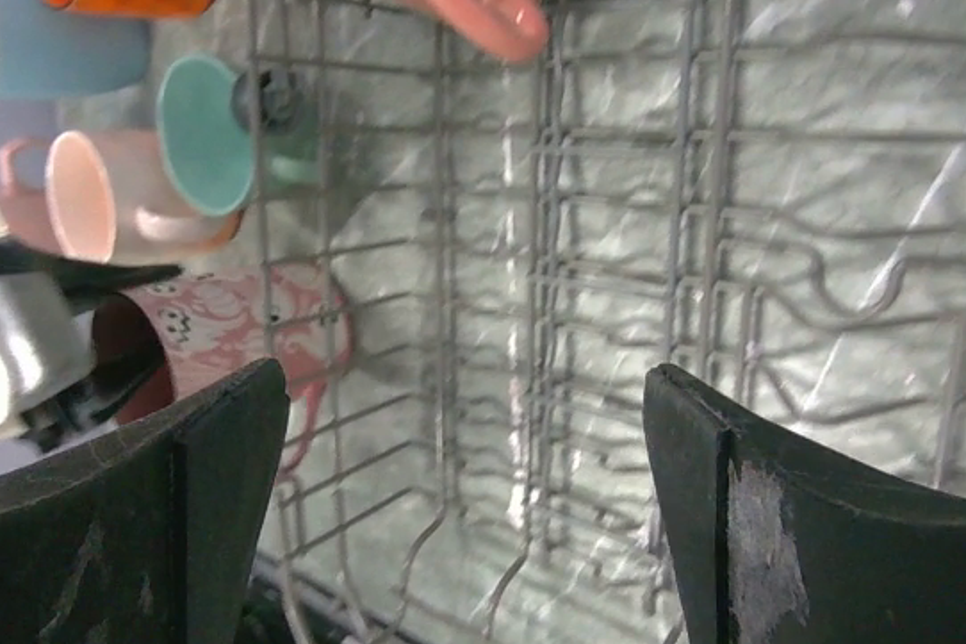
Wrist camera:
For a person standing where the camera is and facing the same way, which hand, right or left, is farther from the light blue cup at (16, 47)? right
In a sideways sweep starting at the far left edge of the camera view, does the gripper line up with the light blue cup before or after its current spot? before
